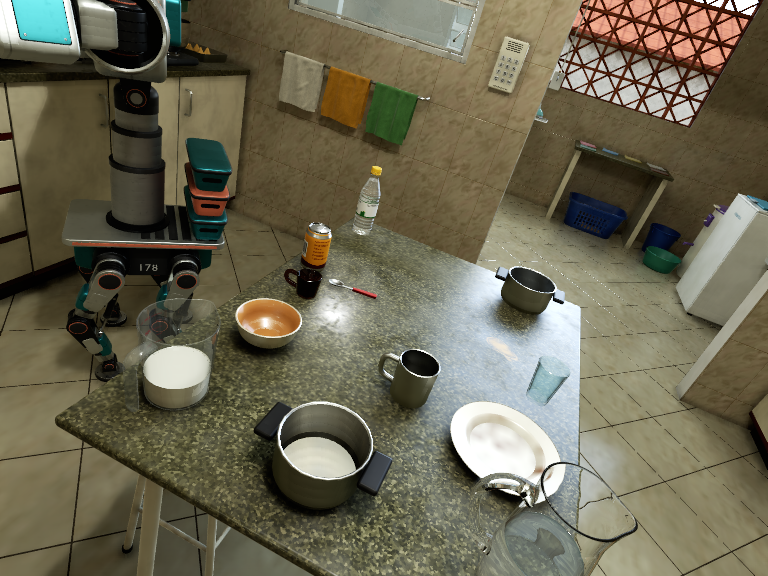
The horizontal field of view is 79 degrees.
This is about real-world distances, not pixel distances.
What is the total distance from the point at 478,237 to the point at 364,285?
149.3 cm

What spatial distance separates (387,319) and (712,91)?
4.61 meters

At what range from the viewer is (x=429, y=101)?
2.39 m

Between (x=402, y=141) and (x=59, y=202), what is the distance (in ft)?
5.17

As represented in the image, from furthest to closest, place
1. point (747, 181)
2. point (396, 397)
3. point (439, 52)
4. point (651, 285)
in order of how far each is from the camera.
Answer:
point (747, 181)
point (651, 285)
point (439, 52)
point (396, 397)

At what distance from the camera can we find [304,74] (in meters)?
2.49

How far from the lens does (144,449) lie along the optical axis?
2.252 ft

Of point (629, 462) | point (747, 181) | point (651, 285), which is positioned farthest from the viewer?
point (747, 181)

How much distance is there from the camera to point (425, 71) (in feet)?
7.67

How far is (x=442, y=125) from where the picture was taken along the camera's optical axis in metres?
2.42

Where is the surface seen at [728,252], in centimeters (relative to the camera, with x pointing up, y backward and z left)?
(25.2, -331.1, -244.1)

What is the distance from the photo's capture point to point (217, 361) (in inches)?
34.34

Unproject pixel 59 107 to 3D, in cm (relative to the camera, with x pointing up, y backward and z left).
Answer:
(67.6, -174.9, 121.5)

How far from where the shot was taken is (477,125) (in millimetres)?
2354

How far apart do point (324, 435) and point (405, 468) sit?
145 mm

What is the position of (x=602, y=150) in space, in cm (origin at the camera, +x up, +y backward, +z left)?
(132.9, -451.6, -211.2)

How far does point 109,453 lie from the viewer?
2.219ft

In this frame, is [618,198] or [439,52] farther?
[618,198]

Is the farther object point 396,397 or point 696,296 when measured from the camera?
point 696,296

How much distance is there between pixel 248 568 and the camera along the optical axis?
4.253 feet

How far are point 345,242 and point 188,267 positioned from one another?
1.836 ft

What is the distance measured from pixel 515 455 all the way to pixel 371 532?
32.3 centimetres

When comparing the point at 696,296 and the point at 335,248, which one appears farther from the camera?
the point at 696,296
